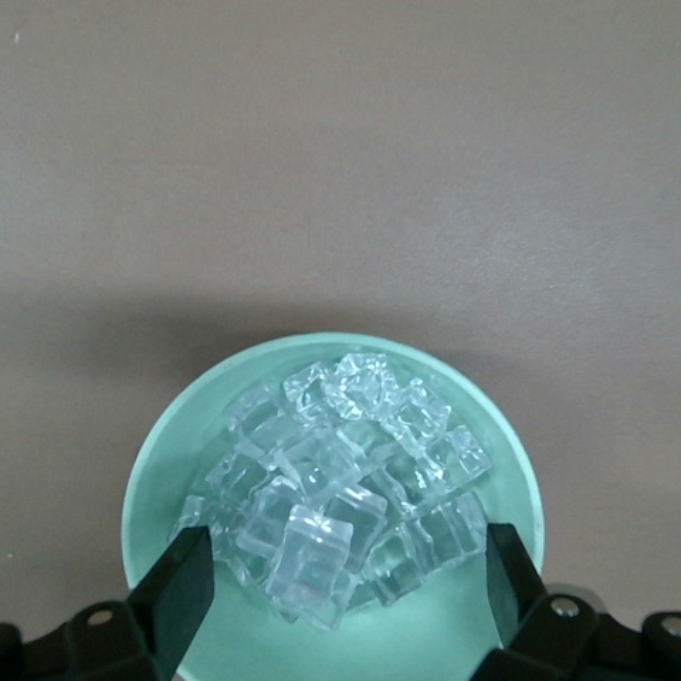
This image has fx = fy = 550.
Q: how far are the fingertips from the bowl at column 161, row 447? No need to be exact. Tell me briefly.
Close to 69mm.

